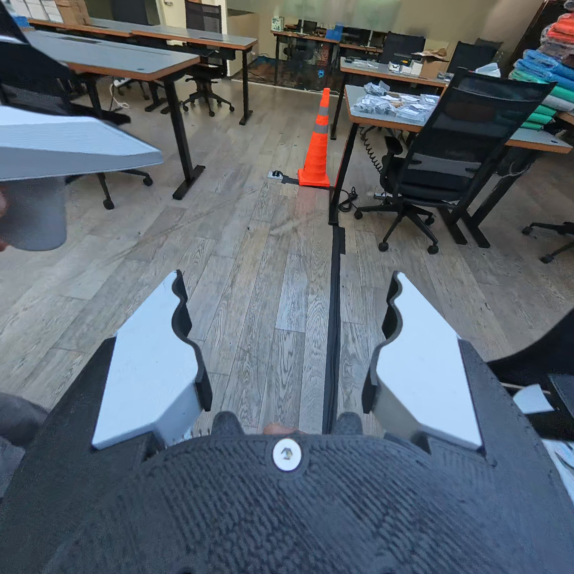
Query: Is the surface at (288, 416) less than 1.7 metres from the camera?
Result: Yes
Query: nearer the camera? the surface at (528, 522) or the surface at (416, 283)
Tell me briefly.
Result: Should be the surface at (528, 522).
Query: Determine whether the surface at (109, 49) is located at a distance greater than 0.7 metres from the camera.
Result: Yes
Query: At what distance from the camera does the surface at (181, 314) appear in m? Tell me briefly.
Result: 0.096 metres, roughly.
